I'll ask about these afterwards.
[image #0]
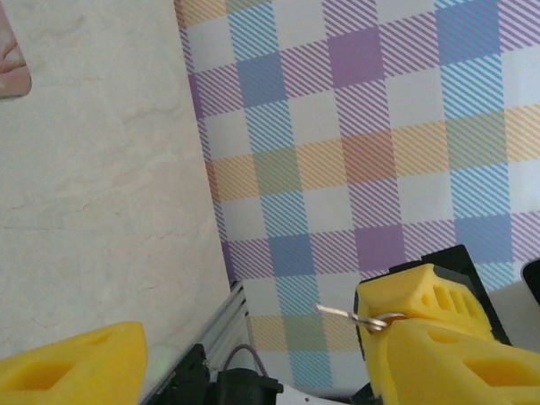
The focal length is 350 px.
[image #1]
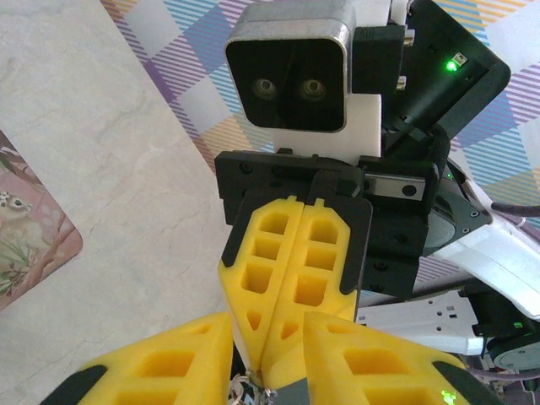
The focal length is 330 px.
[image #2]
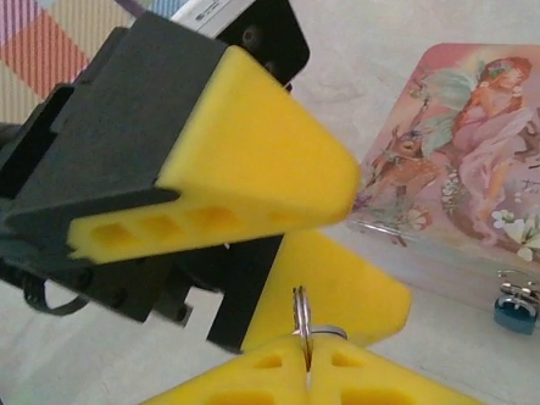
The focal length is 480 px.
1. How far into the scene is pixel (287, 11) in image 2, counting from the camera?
Close to 182 millimeters.
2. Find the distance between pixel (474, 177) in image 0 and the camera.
Depth: 603 millimeters.
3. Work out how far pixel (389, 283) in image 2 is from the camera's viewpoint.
About 169 millimeters from the camera.
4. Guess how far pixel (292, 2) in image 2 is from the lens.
That's 694 millimeters.
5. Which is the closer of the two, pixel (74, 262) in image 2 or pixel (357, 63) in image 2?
Pixel (74, 262) in image 2 is in front.
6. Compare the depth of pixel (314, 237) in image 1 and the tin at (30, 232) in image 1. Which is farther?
That would be the tin at (30, 232) in image 1.
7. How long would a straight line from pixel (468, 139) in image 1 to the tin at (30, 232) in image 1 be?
It's about 653 millimeters.
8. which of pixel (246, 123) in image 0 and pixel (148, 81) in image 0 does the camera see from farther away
Pixel (246, 123) in image 0, it's more distant.
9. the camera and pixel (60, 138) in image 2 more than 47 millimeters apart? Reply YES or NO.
YES
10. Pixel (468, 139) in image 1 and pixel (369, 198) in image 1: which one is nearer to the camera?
Pixel (369, 198) in image 1.
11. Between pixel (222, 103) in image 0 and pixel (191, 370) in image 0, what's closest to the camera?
Pixel (191, 370) in image 0 is the nearer one.
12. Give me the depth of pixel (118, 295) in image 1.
Approximately 388 millimeters.
